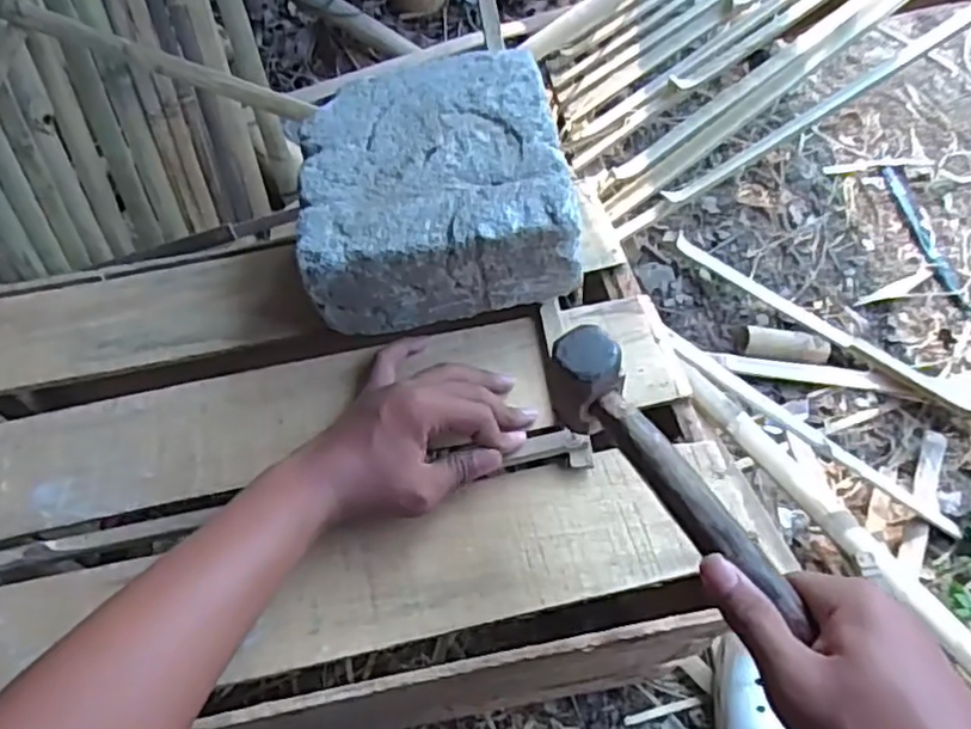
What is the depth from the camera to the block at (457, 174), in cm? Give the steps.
Opposite edges: (300, 197), (578, 197)
True size parallel to the image plane ~ 21.3 cm
Size in pixels = 578 - 300 = 278 px
Focal length ~ 740 px
Distance from the camera = focal length * true size / size in pixels = 740 * 21.3 / 278 = 56.7 cm
